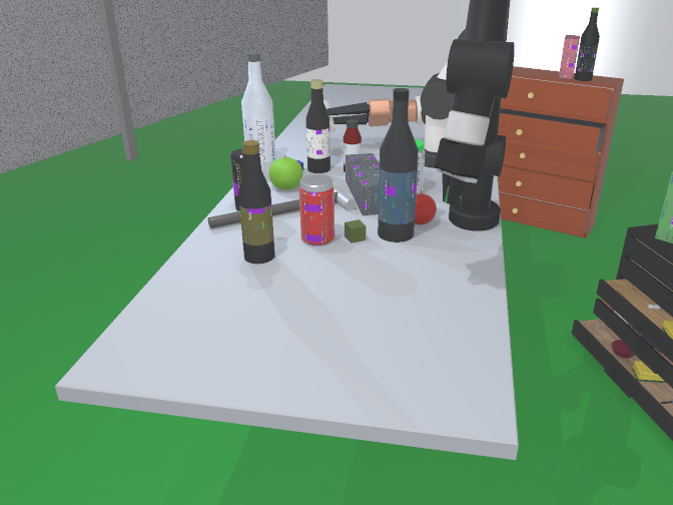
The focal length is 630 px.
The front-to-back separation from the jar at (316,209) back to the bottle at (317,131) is 0.35 m.
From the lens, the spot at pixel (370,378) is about 0.91 m away.
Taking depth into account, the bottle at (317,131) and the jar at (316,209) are 0.41 m apart.
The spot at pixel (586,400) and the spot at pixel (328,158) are 1.17 m apart.
